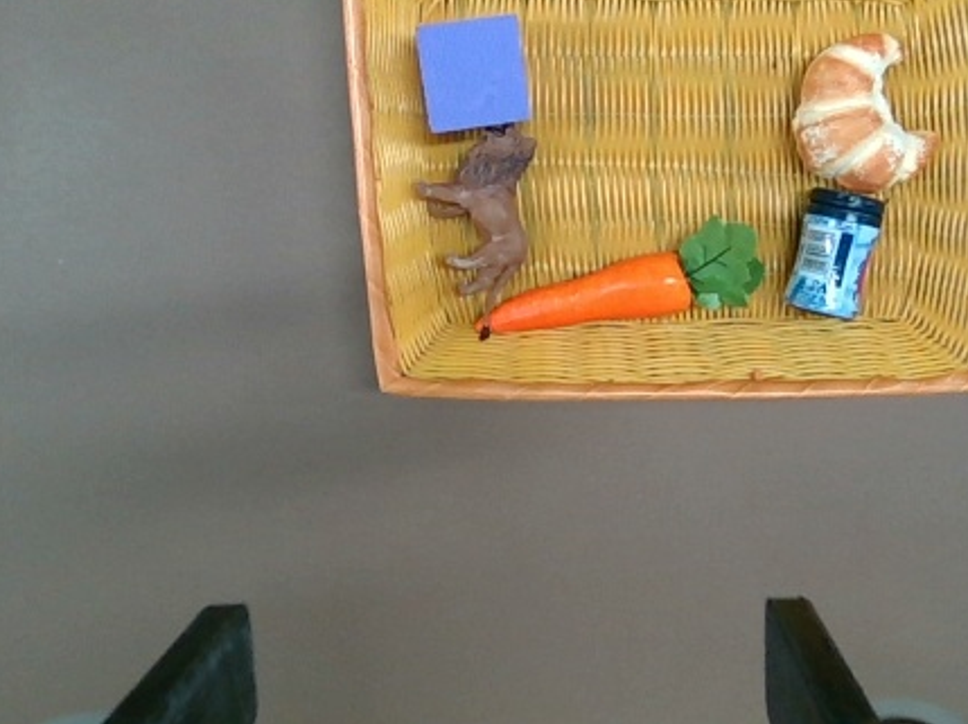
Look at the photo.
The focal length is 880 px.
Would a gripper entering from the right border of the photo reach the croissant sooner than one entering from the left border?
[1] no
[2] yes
2
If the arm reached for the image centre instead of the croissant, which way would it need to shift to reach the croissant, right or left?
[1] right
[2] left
1
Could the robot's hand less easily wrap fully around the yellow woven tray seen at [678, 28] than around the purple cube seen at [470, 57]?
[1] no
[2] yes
2
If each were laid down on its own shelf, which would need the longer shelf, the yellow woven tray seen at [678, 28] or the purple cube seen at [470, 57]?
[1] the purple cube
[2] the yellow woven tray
2
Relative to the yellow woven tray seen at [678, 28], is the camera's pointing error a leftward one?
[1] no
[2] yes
2
